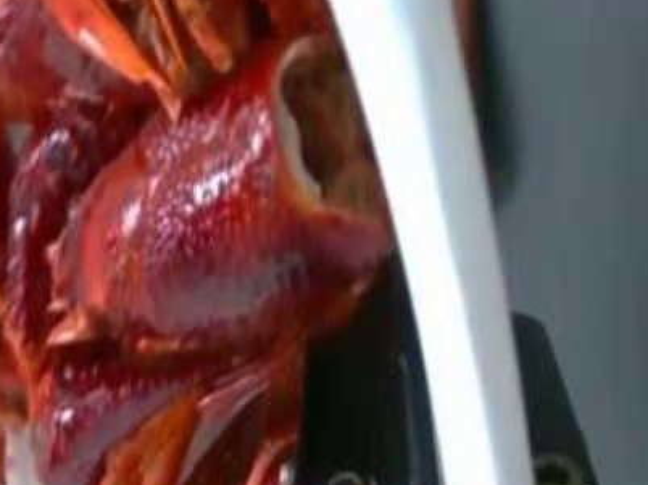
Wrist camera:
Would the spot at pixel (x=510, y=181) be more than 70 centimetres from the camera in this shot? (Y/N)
N
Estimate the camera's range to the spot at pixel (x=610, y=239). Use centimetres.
around 29.9 centimetres
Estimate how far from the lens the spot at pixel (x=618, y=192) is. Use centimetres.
around 29.1 centimetres
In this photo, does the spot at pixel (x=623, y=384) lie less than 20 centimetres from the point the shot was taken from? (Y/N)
N
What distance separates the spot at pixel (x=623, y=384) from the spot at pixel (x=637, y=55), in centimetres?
around 10.3 centimetres
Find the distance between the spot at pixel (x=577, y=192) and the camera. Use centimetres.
around 30.6 centimetres
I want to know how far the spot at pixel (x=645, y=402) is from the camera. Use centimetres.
around 30.7 centimetres
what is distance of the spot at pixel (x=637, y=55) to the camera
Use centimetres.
around 26.8 centimetres
